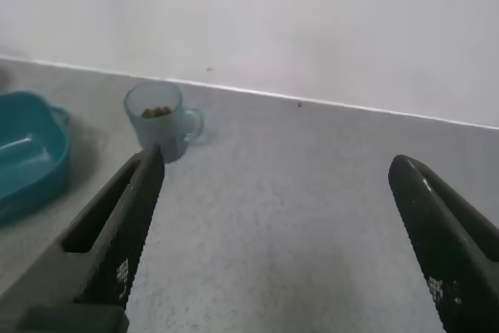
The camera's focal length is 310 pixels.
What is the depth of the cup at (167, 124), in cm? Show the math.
Physical size ≈ 12.3 cm
Opposite edges: (133, 88), (187, 146)
Apparent size = √((187 − 133)² + (146 − 88)²) = 79 px
Depth = focal length × physical size / apparent size = 310 × 12.3 / 79 = 48.3 cm
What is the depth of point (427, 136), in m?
0.605
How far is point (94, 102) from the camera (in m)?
0.610
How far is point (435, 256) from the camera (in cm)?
9.2
